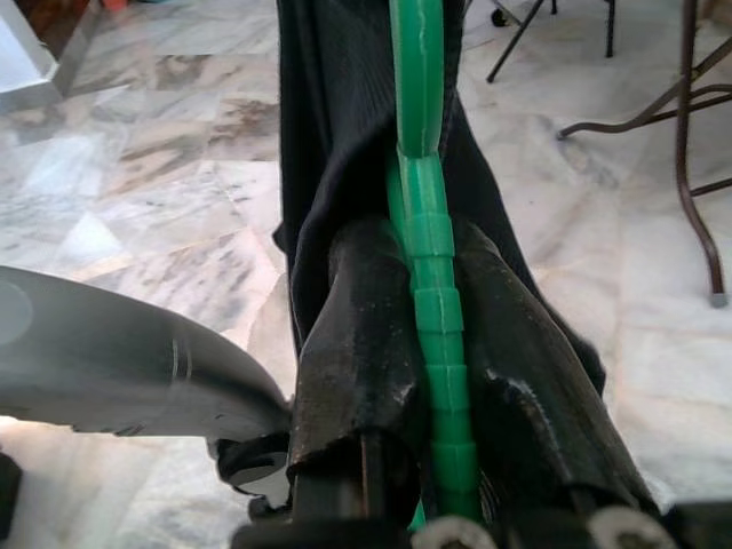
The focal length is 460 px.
Q1. what is distance between the spot at pixel column 646, row 436 and the spot at pixel column 273, row 418
I need it in cm.
A1. 66.4

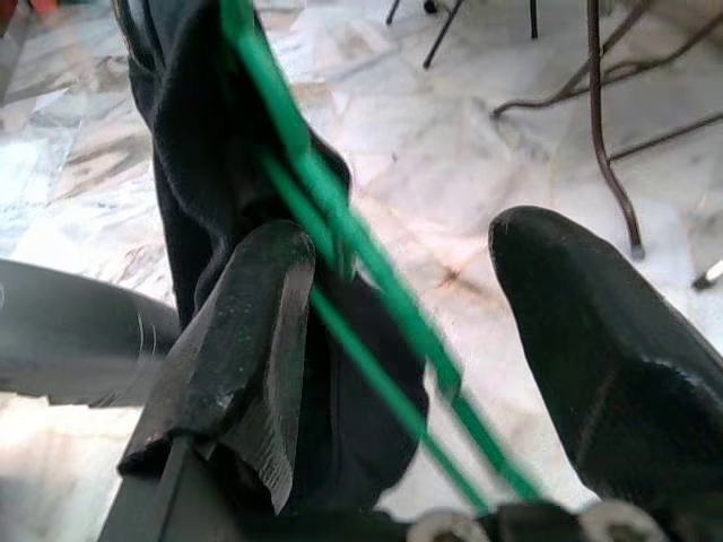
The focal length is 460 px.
Q2. what is distance between the spot at pixel column 526, row 271 and the spot at pixel column 694, row 235
I need it in cm.
A2. 114.3

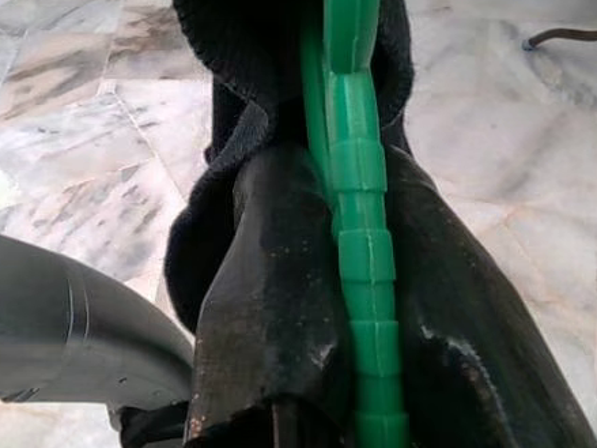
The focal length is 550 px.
Q3. what is distance between the spot at pixel column 499, row 87 and the spot at pixel column 359, row 158
I need it in cm.
A3. 126.3

